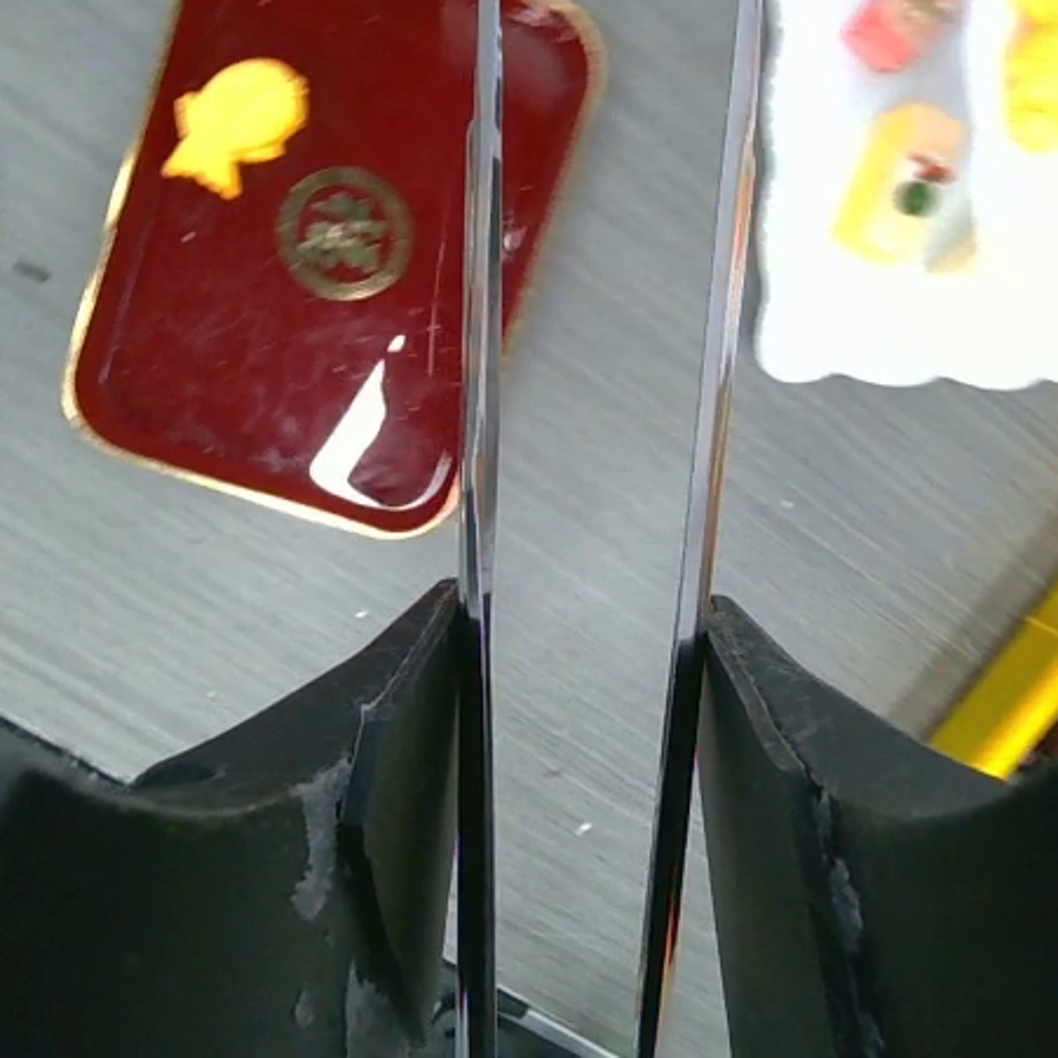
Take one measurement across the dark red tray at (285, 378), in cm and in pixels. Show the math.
True size ~ 14.6 cm
Edge pixels: (112, 223), (464, 237)
Size in the image = sqrt((464 - 112)**2 + (237 - 223)**2) = 352 px
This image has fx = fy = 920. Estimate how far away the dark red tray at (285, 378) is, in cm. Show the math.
Depth = focal length * true size / size in the image = 920 * 14.6 / 352 = 38.2 cm
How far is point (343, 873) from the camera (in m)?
0.070
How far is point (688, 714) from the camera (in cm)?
13.0
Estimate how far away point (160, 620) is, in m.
0.414
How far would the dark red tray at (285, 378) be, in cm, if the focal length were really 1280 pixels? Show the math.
Depth = focal length * true size / size in the image = 1280 * 14.6 / 352 = 53.1 cm
